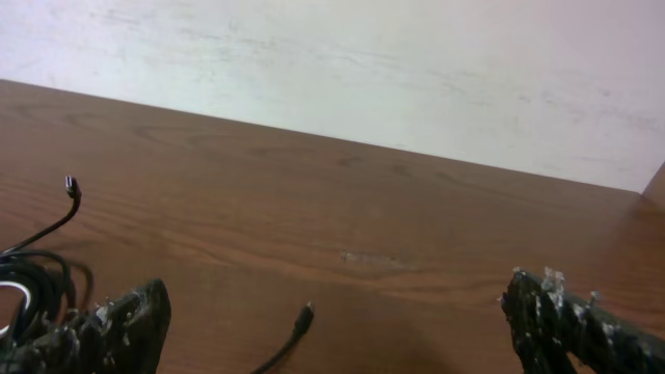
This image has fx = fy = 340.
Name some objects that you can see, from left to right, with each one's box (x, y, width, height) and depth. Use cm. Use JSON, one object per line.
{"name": "black cable", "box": [0, 177, 82, 172], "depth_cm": 25.7}
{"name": "black cable", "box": [251, 302, 63, 72], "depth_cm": 28.6}

